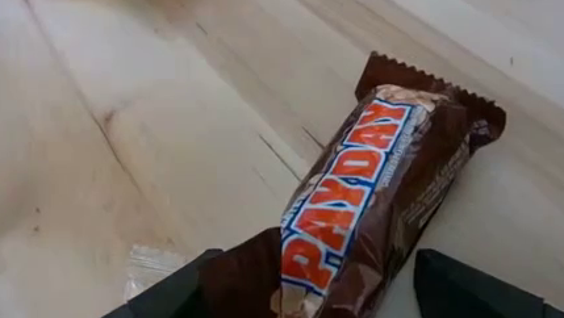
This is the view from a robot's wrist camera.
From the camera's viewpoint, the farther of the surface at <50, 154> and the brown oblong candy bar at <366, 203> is the surface at <50, 154>.
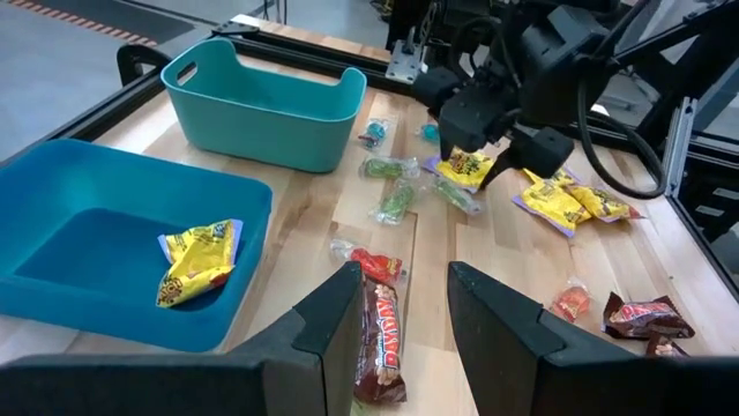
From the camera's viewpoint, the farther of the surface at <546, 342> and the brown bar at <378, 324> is the brown bar at <378, 324>.
